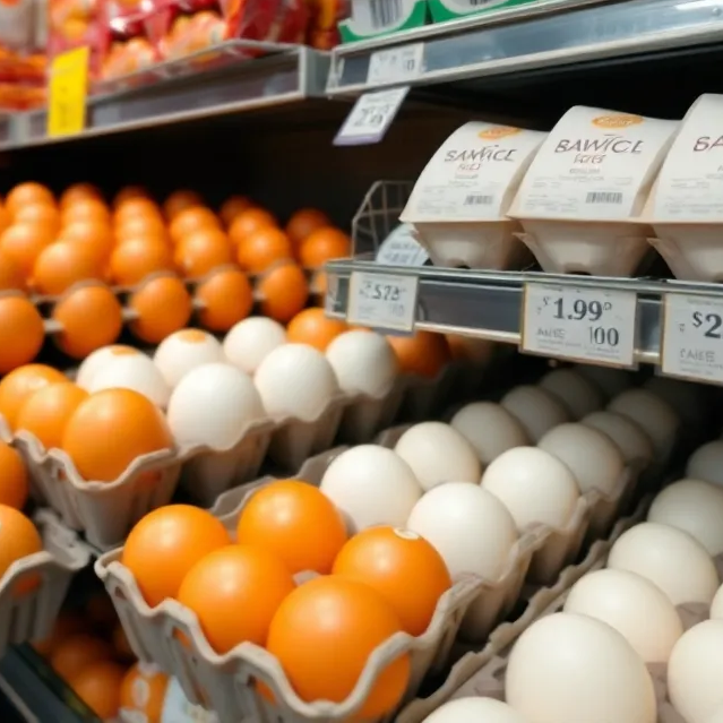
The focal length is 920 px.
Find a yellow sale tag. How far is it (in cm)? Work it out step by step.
Pixel: (68, 93)
Endpoints: (60, 137), (75, 50)
Size in the image = √((75 - 60)² + (137 - 50)²) = 88 px
Actual size ≈ 6.6 cm
Depth = focal length · actual size / size in the image = 920 · 6.6 / 88 = 69.0 cm
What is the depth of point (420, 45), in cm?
42.6
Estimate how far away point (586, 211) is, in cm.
33.7
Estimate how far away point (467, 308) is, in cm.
36.8
